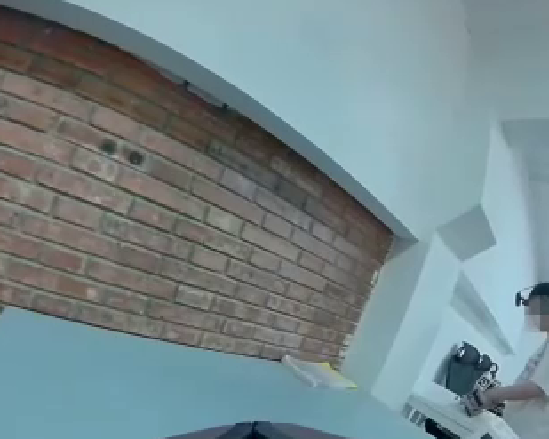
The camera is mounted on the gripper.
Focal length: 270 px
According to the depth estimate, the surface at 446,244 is 116.3 centimetres from the camera.
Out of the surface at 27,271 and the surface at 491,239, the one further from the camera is the surface at 491,239.
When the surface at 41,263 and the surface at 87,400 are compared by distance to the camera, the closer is the surface at 87,400.
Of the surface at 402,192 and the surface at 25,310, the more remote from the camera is the surface at 402,192.
